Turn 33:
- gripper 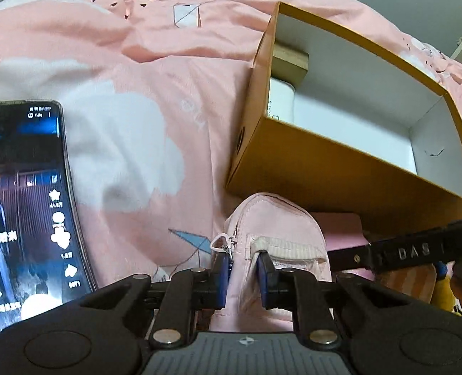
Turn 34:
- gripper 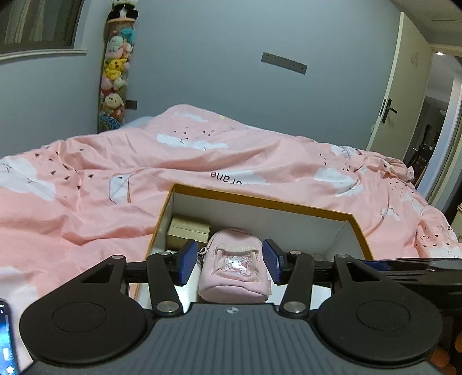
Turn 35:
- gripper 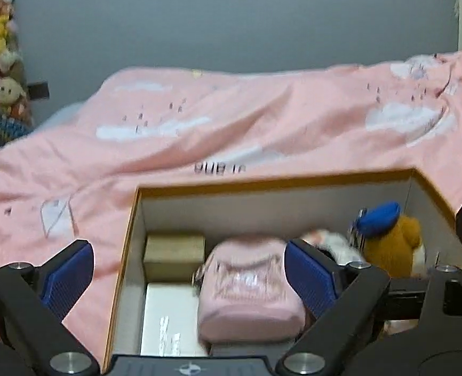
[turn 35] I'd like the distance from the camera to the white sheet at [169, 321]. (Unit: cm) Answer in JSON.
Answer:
{"estimate_cm": 35}
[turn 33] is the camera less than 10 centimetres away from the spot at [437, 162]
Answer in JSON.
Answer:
{"estimate": false}
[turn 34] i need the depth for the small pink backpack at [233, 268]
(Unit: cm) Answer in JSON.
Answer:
{"estimate_cm": 28}
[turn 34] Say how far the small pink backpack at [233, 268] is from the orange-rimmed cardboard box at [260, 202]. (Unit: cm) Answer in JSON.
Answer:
{"estimate_cm": 10}
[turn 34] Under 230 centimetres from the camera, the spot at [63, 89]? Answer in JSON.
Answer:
{"estimate": true}
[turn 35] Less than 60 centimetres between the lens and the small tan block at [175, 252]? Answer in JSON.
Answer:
{"estimate": true}
